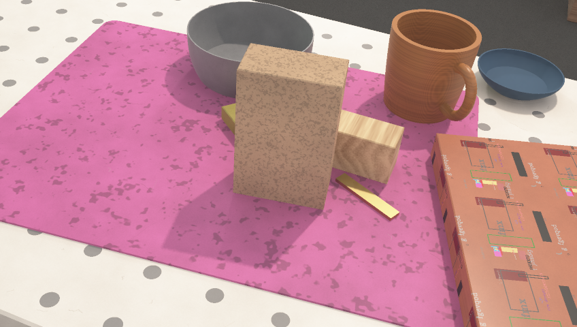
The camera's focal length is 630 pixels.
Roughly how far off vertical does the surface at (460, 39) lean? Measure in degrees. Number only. 3
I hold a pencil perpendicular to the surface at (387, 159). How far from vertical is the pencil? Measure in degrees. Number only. 90
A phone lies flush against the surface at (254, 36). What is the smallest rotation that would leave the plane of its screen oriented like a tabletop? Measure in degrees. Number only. 70
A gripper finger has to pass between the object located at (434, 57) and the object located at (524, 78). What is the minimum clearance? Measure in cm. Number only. 4.1
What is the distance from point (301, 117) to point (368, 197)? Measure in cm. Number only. 10.4
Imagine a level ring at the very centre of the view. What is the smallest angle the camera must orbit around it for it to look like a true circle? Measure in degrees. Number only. 50
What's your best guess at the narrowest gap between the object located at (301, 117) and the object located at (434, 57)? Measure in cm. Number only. 11.6
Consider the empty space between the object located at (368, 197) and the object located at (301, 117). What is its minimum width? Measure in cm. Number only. 0.4
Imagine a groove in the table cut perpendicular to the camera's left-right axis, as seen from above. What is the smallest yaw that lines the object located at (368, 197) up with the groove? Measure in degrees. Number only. 47
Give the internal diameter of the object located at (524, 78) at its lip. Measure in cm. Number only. 8.7
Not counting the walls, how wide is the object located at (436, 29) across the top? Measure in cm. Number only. 7.3
